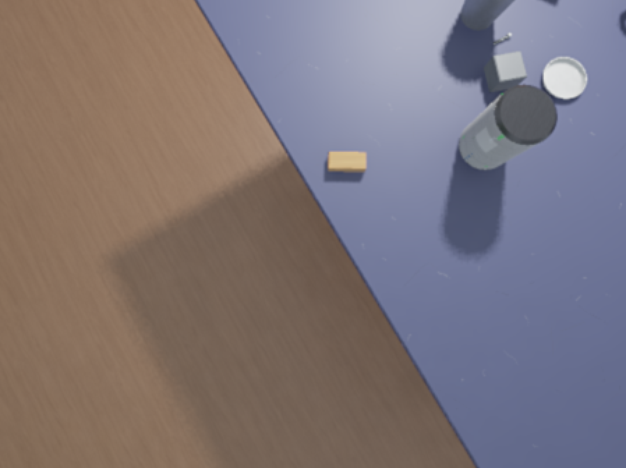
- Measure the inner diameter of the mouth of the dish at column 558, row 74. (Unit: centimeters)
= 5
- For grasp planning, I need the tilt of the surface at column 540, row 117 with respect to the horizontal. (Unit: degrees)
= 0
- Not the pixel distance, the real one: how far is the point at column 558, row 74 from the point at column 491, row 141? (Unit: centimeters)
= 20
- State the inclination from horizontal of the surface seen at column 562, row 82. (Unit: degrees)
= 0
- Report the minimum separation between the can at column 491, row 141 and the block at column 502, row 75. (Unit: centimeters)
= 4
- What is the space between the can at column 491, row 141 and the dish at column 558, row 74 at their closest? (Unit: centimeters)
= 8
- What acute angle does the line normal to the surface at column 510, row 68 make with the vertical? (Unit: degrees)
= 0
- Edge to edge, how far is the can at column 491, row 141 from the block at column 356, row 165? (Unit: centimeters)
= 12
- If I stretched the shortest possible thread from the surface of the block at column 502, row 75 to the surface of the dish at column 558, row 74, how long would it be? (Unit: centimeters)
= 4
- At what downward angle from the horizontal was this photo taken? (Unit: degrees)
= 86
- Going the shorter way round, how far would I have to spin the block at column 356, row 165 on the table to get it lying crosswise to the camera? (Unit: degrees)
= 1
